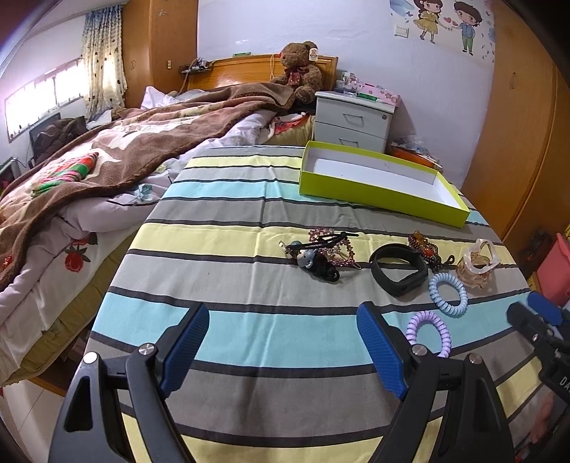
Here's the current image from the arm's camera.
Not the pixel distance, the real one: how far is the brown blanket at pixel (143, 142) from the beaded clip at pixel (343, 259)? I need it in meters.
0.736m.
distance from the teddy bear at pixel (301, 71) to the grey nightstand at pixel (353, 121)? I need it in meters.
0.463m.
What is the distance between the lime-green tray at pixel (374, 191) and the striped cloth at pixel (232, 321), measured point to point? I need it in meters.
0.231m.
